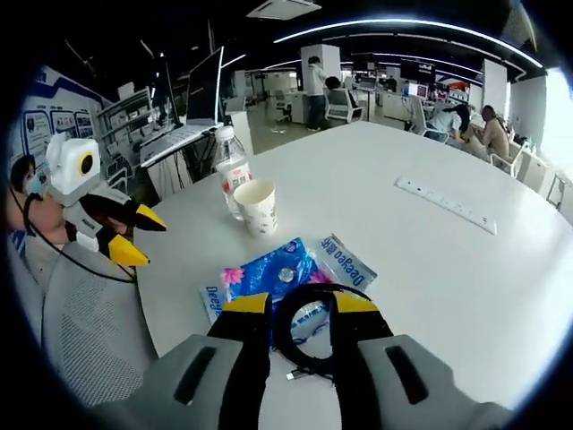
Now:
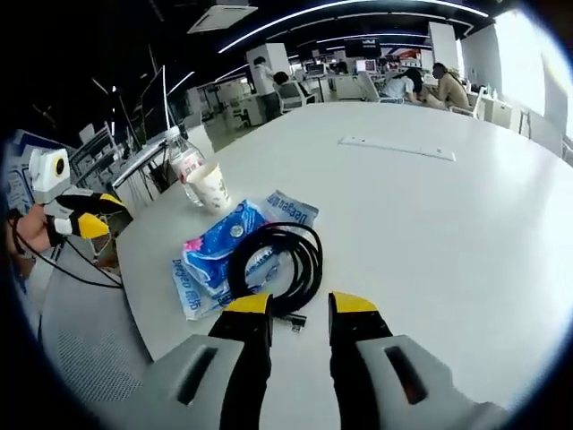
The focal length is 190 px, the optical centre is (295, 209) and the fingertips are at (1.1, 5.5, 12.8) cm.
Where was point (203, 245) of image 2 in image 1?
[244, 278]
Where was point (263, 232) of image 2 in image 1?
[318, 289]
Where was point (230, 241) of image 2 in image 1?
[278, 285]
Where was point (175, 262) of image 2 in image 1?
[208, 289]
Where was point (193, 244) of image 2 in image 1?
[233, 274]
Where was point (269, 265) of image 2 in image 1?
[317, 321]
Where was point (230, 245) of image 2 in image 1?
[277, 290]
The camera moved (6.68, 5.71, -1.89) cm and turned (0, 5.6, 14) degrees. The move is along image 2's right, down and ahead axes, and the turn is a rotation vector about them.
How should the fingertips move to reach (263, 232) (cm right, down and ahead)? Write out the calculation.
In image 1: (318, 289)
Lens distortion: small
Corrected for the turn = (318, 289) rotated by (0, -5.6, -14) degrees = (318, 282)
Disparity in x = 318 - 263 = 55 px
Pixels from centre = 318 - 295 = 23 px
Depth = (focal length * move right - pixels from centre * move ahead) / disparity = (190 * 6.68 - 23 * (-1.89)) / 55 = (1269.2 - (-43.47)) / 55 = 1312.67 / 55 = 23.9 cm
Right of the camera = (x - centre x) * depth / focal length = (263 - 295) * 23.9 / 190 = -4.0 cm
Down from the camera = (y - centre y) * depth / focal length = (232 - 209) * 23.9 / 190 = 2.9 cm
Offset = (right, down, depth) - fingertips = (-4.0, 2.9, 23.9) - (1.1, 5.5, 12.8) = (-5.1, -2.6, 11.1) cm
Between the fingers? no
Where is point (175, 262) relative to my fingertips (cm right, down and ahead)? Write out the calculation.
In image 1: (208, 289)
Lens distortion: too large to triangulate
Estimated depth: about 22.4 cm
Right of the camera: about -17.2 cm
Down from the camera: about 7.6 cm
Offset = (right, down, depth) - fingertips = (-17.2, 7.6, 22.4) - (1.1, 5.5, 12.8) = (-18.3, 2.1, 9.6) cm
Between the fingers? no
